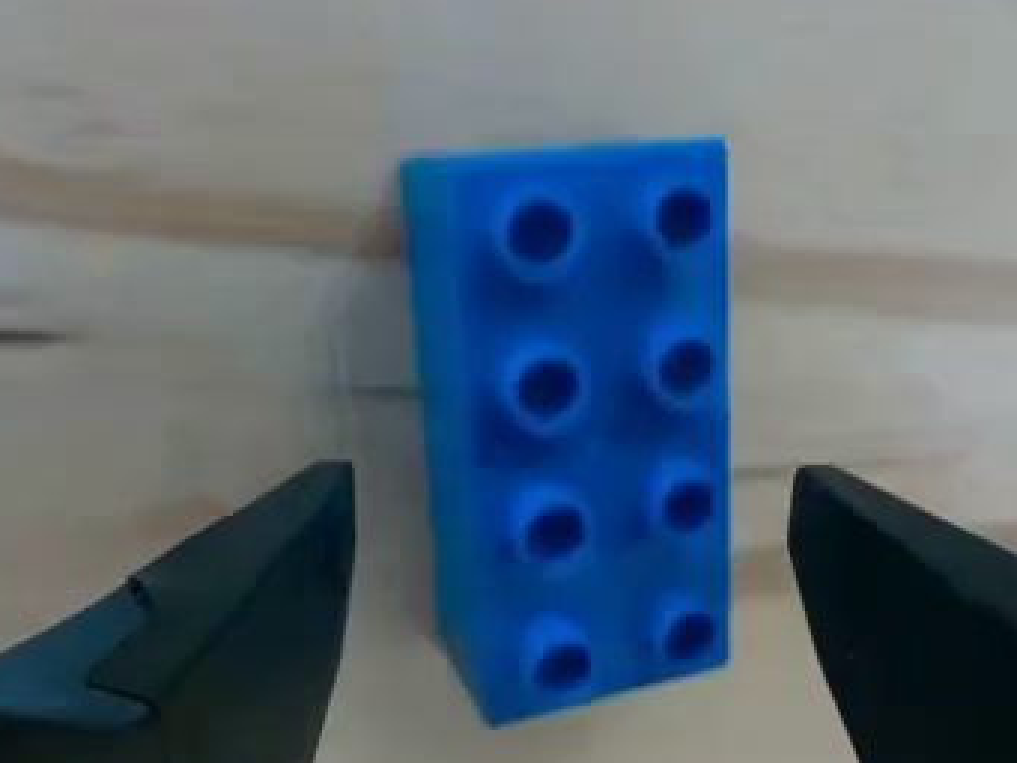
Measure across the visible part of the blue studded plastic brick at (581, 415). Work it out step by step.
Actual span ≈ 6.3 cm
Edge pixels: (561, 150), (602, 694)
Span in pixels = √((602 - 561)² + (694 - 150)²) = 546 px
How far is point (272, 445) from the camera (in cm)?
11.5
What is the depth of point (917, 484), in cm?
14.9
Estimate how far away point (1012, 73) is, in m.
0.140
